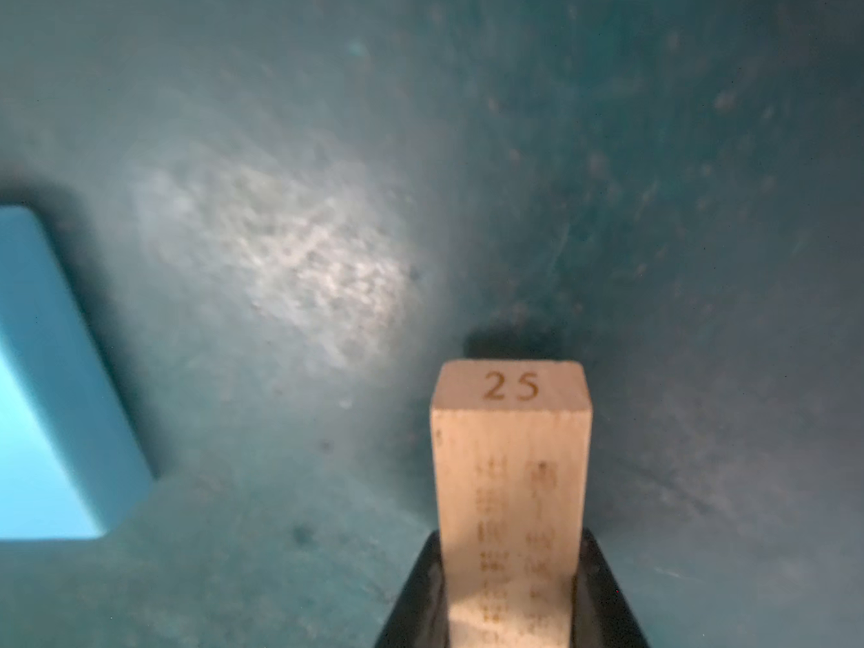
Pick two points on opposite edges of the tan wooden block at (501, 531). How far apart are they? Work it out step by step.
Actual size ~ 2.5 cm
Edge pixels: (440, 531), (581, 533)
Size in pixels = sqrt((581 - 440)**2 + (533 - 531)**2) = 141 px
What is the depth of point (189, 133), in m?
0.07
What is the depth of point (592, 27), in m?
0.06
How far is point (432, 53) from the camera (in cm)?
6.5
